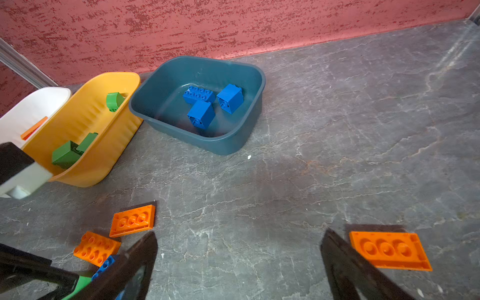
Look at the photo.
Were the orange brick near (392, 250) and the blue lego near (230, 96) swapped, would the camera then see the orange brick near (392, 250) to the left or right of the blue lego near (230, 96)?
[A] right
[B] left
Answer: [B]
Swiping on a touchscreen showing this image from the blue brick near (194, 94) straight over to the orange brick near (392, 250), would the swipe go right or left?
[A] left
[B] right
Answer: [B]
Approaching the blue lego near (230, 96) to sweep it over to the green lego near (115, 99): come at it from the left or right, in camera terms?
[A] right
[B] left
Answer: [A]
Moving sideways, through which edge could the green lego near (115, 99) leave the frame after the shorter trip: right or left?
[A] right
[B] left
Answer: [B]
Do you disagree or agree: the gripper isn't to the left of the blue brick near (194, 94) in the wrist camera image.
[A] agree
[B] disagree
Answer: [A]
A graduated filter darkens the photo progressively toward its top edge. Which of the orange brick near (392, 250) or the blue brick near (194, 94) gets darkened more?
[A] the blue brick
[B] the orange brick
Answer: [A]
